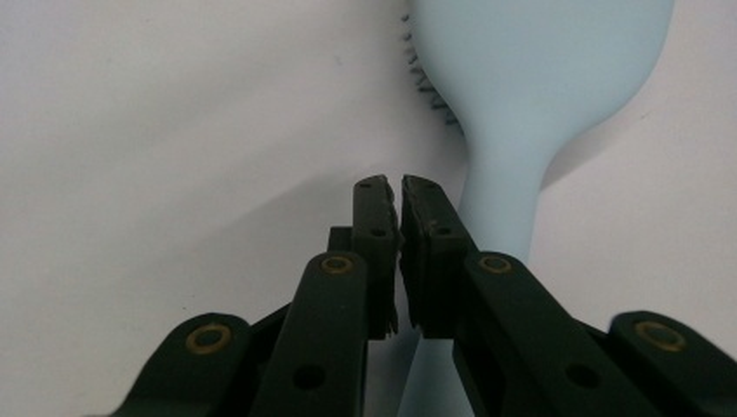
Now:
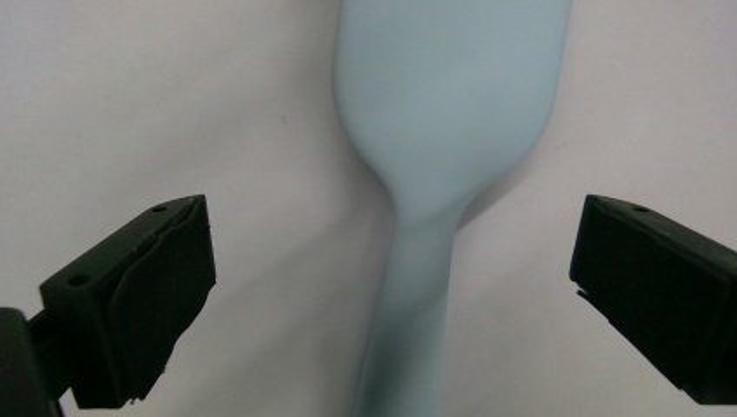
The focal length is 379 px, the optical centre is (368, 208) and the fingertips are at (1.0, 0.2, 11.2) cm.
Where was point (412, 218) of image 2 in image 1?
[499, 155]
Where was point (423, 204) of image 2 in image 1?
[512, 141]
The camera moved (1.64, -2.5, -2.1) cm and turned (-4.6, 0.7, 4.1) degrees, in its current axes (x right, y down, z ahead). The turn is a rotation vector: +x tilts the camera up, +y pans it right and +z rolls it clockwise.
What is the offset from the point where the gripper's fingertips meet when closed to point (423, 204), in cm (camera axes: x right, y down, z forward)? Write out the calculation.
Match in image 1: (512, 141)
Lens distortion: small
Corrected for the turn = (512, 141) rotated by (4.6, -0.7, -4.1) degrees = (503, 99)
Disparity in y = 99 − 204 = -105 px
Pixels from centre = 99 − 208 = -109 px
Depth = (focal length × move down − pixels from centre × move ahead) / disparity = (379 × (-2.5) − (-109) × (-2.1)) / (-105) = (-947.5 − 228.9) / (-105) = -1176.4 / (-105) = 11.2 cm
Right of the camera = (x − centre x) × depth / focal length = (423 − 368) × 11.2 / 379 = 1.6 cm
Down from the camera = (y − centre y) × depth / focal length = (204 − 208) × 11.2 / 379 = -0.1 cm
From the fingertips = (right, down, depth) − fingertips = (1.6, -0.1, 11.2) − (1.0, 0.2, 11.2) = (0.6, -0.3, 0.0) cm
If I closed now, would that point be between the fingertips? yes
